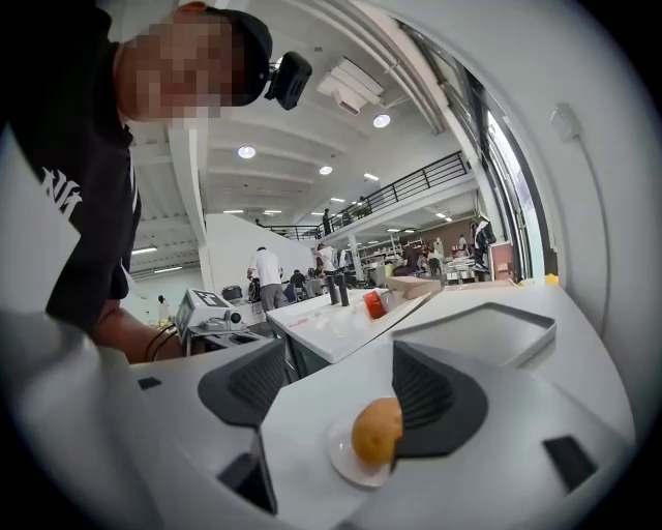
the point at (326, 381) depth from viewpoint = 320 mm.
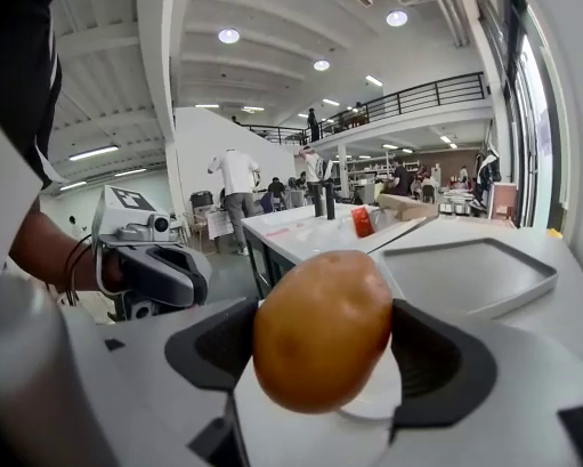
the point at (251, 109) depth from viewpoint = 5876 mm.
